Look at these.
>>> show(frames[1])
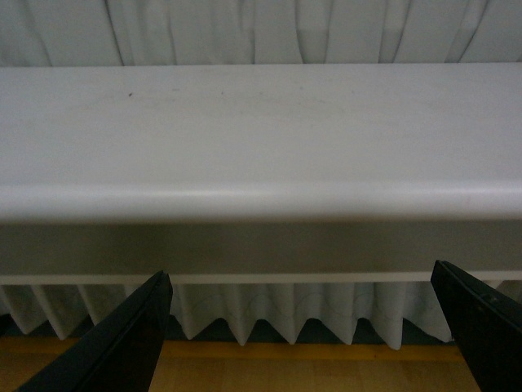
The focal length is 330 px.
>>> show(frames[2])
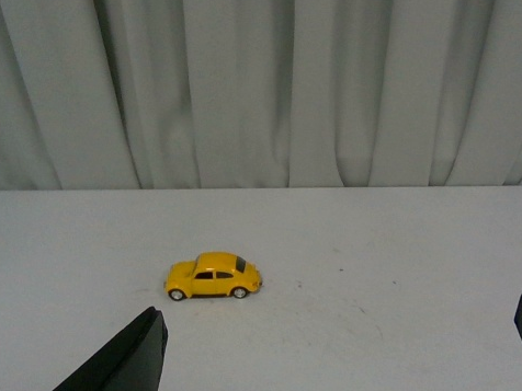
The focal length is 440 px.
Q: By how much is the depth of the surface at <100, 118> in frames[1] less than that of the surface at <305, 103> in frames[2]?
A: 8.4 inches
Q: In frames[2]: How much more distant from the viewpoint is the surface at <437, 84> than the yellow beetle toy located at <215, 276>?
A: 4.3 inches
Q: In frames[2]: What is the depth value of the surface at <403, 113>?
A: 23.4 inches
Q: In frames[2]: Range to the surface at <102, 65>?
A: 23.1 inches
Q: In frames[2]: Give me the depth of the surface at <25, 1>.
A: 21.3 inches
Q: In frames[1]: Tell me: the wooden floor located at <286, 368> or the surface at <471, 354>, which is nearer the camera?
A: The surface at <471, 354>
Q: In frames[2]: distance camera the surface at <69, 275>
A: 21.9 inches
